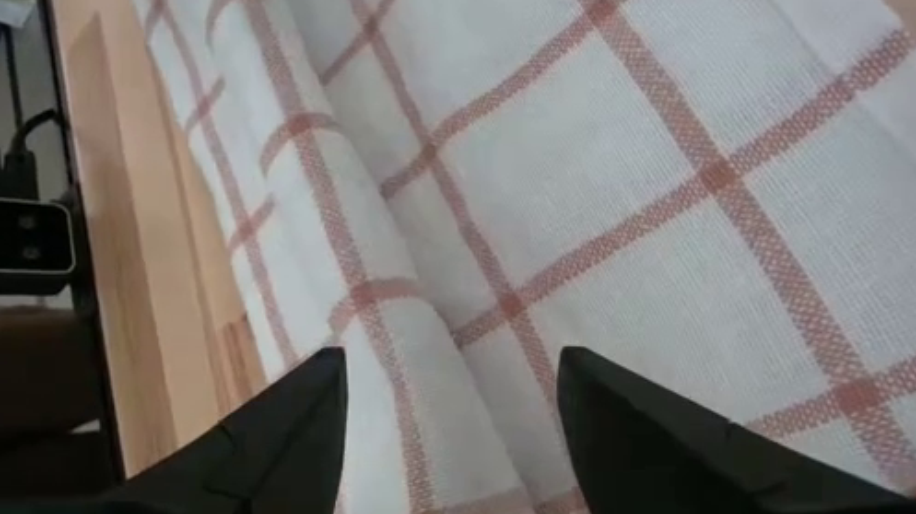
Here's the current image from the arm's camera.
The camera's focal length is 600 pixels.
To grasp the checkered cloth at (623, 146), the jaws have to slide right.
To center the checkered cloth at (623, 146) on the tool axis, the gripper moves 1.9in right and 1.2in up.
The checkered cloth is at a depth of 6.3in.
